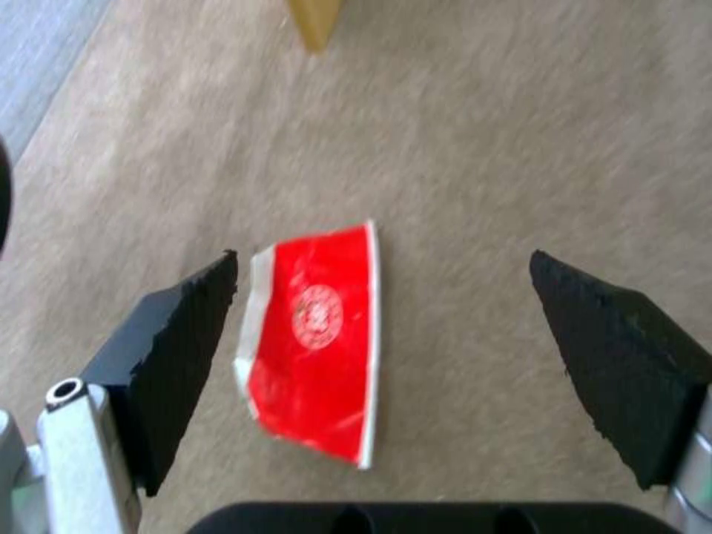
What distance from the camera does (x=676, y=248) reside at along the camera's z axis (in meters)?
0.241

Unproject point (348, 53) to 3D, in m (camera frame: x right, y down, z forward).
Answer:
(-0.010, -0.178, 0.403)

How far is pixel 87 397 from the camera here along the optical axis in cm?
7.4

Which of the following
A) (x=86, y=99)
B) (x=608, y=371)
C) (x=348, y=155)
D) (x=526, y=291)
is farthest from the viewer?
(x=86, y=99)

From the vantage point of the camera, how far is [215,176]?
402mm

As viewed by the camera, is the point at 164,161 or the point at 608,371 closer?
the point at 608,371

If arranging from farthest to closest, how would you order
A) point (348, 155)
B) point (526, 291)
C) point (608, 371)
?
point (348, 155), point (526, 291), point (608, 371)

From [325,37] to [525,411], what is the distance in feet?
1.180

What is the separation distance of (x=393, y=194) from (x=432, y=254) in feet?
0.192

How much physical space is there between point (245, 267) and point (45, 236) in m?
0.322

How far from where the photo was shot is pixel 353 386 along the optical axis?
27.0 cm

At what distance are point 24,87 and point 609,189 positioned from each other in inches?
33.84

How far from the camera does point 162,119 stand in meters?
0.470

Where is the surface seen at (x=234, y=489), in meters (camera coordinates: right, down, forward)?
(-0.096, 0.132, 0.280)

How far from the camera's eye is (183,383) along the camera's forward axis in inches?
3.79

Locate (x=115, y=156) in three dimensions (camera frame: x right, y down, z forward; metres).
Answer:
(-0.321, -0.108, 0.475)

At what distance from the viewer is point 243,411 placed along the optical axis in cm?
30.0

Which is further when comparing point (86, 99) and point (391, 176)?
point (86, 99)

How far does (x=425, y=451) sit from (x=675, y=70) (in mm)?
295

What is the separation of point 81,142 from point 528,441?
616 mm

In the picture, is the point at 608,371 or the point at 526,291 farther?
the point at 526,291

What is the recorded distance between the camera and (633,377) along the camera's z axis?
83mm

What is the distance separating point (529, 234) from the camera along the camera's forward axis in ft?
0.903
